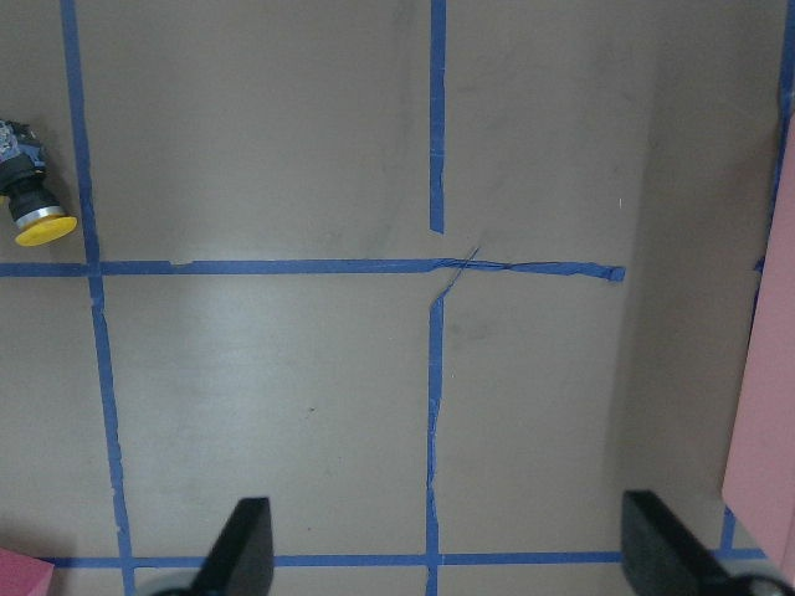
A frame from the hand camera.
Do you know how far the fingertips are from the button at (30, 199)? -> about 34.9 cm
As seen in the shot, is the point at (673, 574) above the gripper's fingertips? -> no
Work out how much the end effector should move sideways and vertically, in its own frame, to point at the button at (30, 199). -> 25.2 cm left; 10.0 cm up
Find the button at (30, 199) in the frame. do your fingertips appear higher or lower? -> lower
